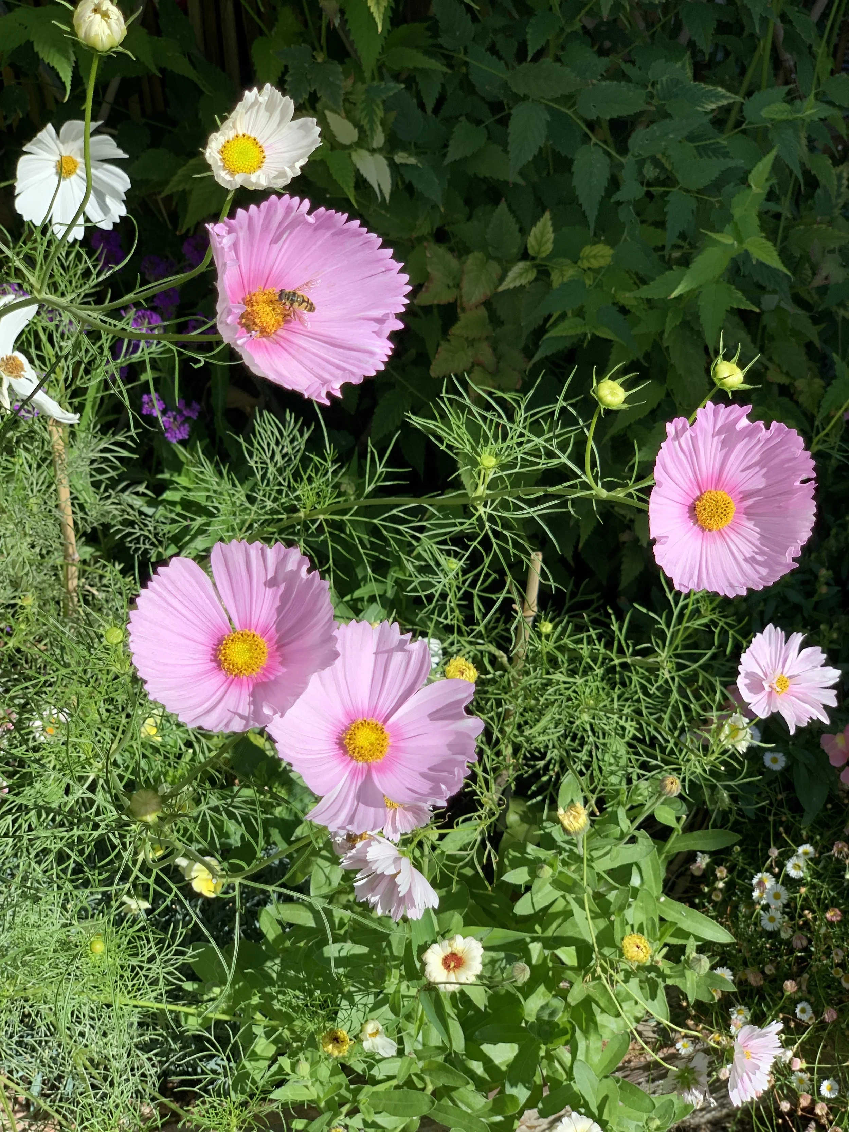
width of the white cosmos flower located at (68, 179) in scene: 5 cm.
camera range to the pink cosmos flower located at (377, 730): 58 cm.
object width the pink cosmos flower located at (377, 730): 8 cm.
